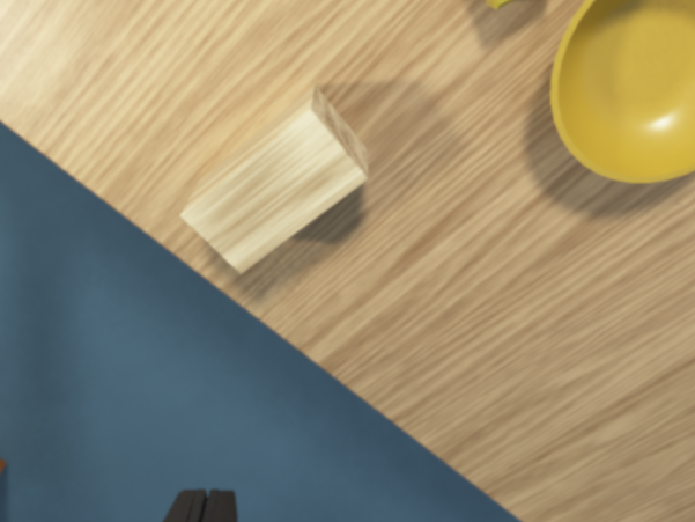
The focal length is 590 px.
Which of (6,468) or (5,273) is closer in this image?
(5,273)

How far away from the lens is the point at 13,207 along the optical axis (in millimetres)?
985

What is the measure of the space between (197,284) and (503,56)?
875 mm

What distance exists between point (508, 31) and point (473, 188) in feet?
0.245

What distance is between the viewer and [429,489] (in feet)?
4.386

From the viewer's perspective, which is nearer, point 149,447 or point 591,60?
point 591,60

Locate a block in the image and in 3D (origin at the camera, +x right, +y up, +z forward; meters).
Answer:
(278, 182), at (-0.029, 0.033, 0.251)

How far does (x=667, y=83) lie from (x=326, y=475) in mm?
1197

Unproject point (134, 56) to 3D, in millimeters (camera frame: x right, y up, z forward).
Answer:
(-95, 92, 266)

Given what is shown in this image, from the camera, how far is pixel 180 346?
113.0 cm

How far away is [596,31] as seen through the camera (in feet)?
0.843

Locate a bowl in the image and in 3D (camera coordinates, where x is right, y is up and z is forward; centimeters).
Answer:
(642,82), at (13.5, 8.1, 26.9)

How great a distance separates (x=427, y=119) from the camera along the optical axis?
281 mm

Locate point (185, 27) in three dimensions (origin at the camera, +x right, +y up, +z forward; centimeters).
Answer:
(-7.1, 10.2, 26.0)

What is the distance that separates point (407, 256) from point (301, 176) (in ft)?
0.300

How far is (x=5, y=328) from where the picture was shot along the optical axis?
110.5 cm

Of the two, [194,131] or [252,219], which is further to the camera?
[194,131]

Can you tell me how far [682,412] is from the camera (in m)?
0.376

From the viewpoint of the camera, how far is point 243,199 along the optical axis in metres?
0.255
